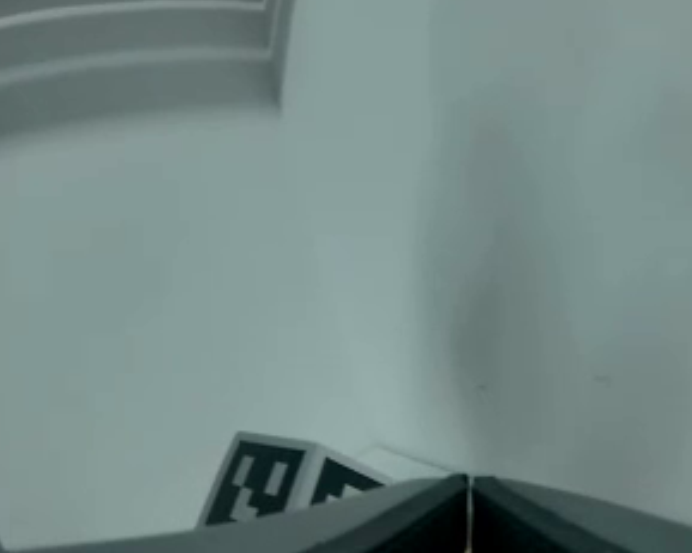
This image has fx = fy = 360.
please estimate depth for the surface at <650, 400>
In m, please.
Approx. 0.223 m
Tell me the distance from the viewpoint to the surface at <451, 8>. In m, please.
Approx. 0.348 m
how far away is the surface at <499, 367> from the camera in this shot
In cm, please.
Approx. 38.6 cm
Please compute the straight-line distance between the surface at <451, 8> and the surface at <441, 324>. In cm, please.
Approx. 38.9 cm
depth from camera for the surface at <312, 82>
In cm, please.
Approx. 69.4 cm
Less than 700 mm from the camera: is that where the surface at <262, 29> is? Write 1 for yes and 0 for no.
0
